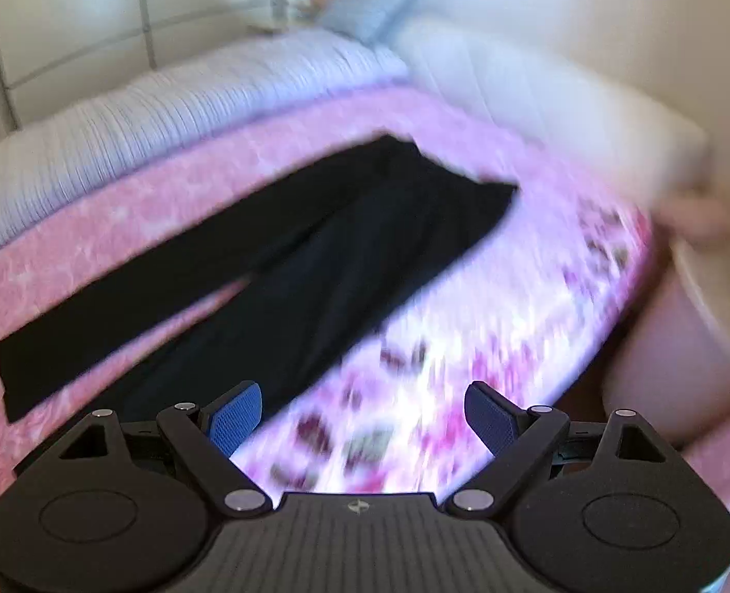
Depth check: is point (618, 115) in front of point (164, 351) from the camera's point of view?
no
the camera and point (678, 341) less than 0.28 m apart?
no
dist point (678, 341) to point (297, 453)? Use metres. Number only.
0.789
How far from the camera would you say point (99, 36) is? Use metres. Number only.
1.282
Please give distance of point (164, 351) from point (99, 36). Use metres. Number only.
1.942
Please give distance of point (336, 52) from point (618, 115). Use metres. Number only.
0.838
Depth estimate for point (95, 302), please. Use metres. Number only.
0.556
